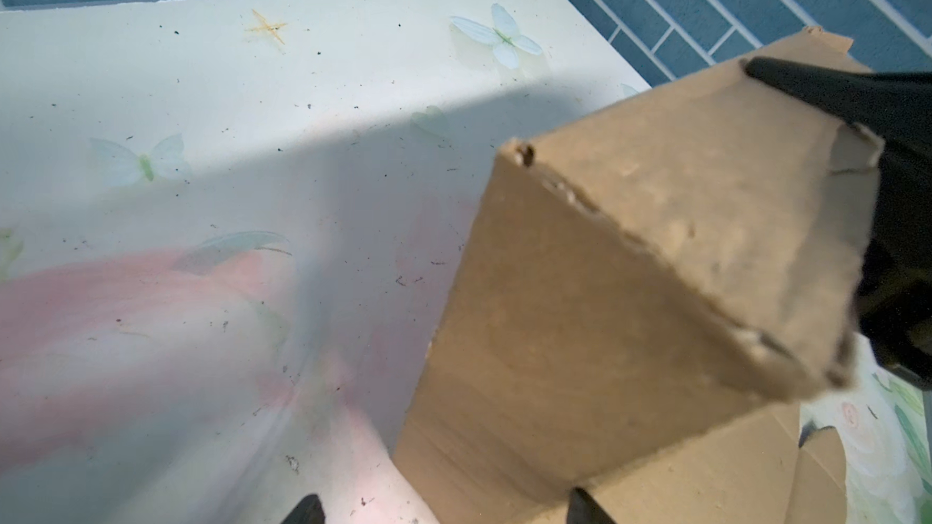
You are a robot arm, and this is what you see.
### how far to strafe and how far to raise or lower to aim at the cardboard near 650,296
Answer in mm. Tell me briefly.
Move 32 millimeters right and 64 millimeters up.

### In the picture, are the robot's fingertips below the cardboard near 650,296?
Yes.

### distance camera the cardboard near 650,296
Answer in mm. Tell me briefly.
54 millimeters or so.

